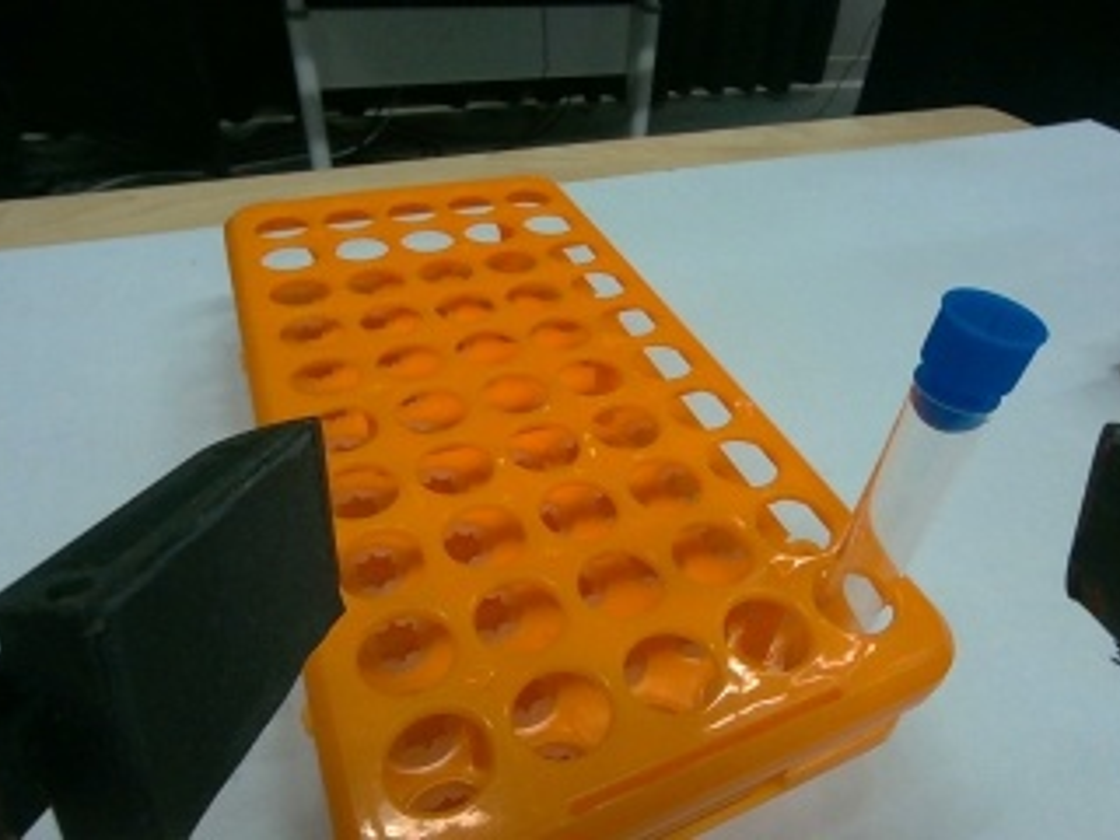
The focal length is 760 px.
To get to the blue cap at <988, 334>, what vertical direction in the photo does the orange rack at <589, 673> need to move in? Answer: up
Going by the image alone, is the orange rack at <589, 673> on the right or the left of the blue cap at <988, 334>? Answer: left
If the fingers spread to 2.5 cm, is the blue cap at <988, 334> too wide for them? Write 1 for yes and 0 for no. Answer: 0
